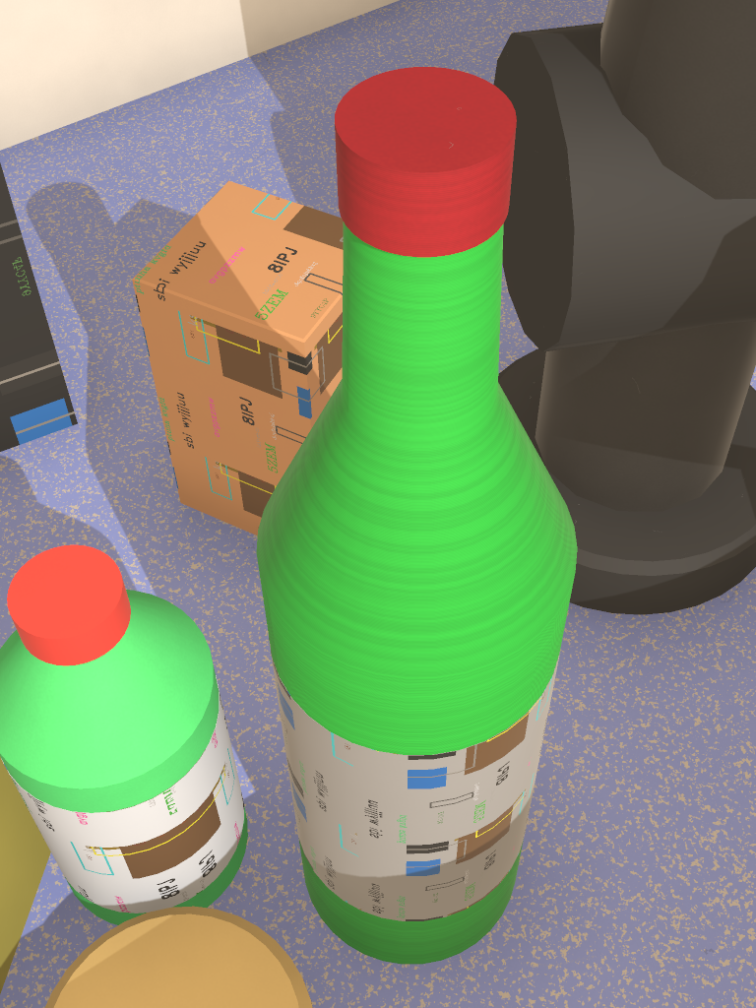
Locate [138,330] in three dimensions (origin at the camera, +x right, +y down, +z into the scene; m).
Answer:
(-0.119, -0.086, 0.609)

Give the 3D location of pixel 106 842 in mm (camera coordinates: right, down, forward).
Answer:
(-81, 100, 366)

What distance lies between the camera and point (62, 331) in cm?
61.0

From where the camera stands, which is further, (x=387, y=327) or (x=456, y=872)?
(x=456, y=872)

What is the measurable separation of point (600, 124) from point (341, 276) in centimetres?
11.6

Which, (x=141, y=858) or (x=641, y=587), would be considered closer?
(x=141, y=858)

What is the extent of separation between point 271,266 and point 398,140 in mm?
248

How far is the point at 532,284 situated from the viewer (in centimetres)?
41.7

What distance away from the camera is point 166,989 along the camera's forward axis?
0.375 m

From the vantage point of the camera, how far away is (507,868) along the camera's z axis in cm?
38.7

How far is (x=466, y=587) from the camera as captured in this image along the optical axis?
0.259 meters

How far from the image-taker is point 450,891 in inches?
14.46

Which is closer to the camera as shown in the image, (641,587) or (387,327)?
(387,327)

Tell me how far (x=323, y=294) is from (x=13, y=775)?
7.52 inches

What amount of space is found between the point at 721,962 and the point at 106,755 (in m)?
0.221

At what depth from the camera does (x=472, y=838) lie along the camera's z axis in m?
0.342

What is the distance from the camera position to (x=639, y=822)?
44.4cm
